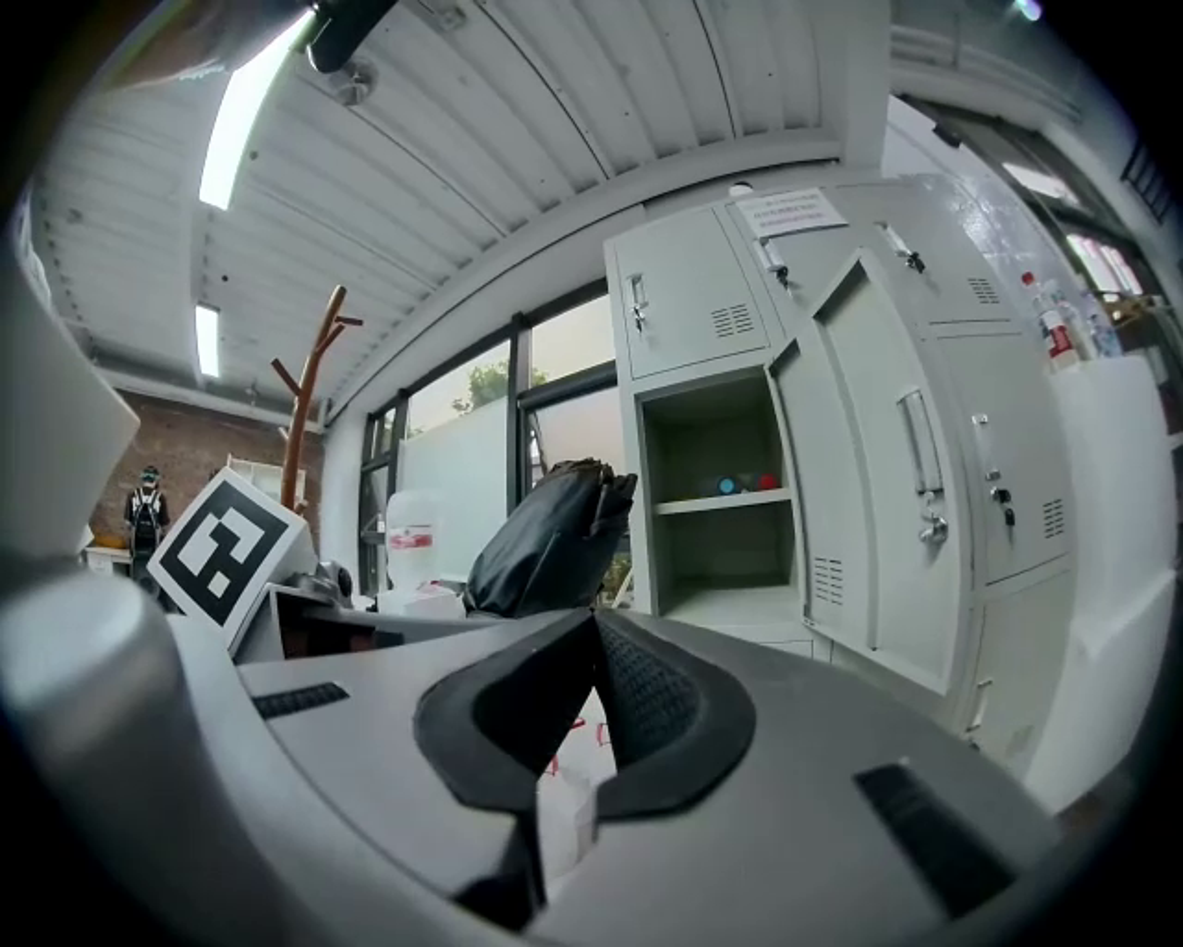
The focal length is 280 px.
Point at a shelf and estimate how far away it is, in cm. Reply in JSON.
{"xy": [714, 502], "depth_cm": 48.0}
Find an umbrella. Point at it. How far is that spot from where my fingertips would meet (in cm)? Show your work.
Where the fingertips would meet: at (577, 602), depth ≈ 10.7 cm
Umbrella: at (544, 537), depth ≈ 15.2 cm
Ahead = object depth − fingertip depth = 15.2 − 10.7 = 4.5 cm
Right of the fingertips ≈ -2.1 cm
Down from the fingertips ≈ -1.6 cm
Distance = √(ahead² + right² + down²) = √(4.5² + (-2.1)² + (-1.6)²) = 5.2 cm
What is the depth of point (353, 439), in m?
2.802
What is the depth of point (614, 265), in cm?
59.9
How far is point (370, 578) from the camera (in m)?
2.425
